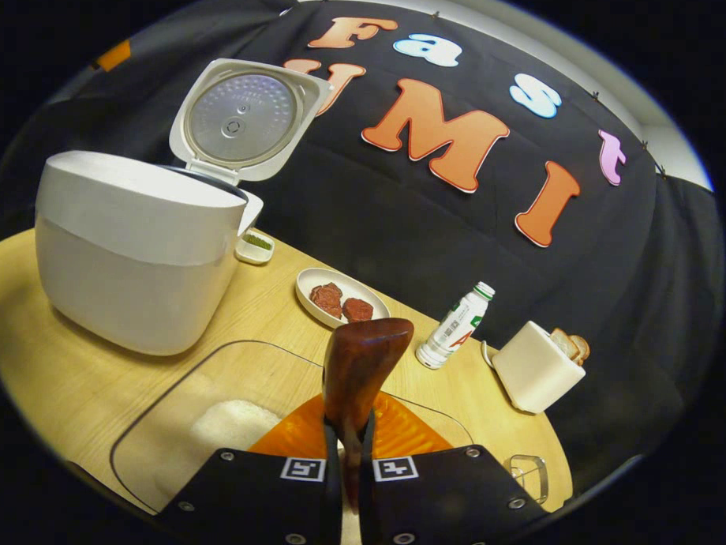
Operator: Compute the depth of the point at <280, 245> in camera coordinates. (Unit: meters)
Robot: 0.683
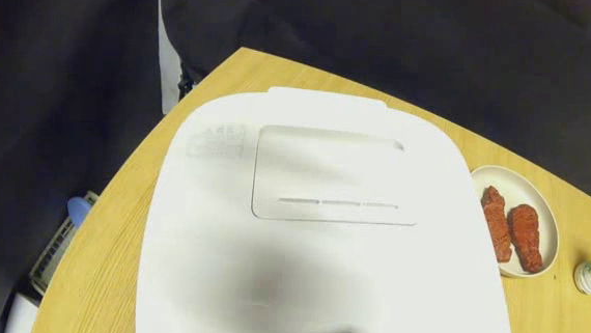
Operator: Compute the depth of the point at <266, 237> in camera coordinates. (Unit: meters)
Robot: 0.190
